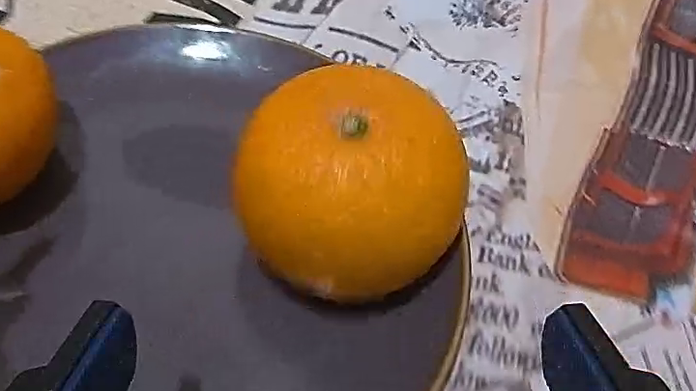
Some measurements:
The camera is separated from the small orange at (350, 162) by 0.151 meters.
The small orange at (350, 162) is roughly 0.064 meters across.
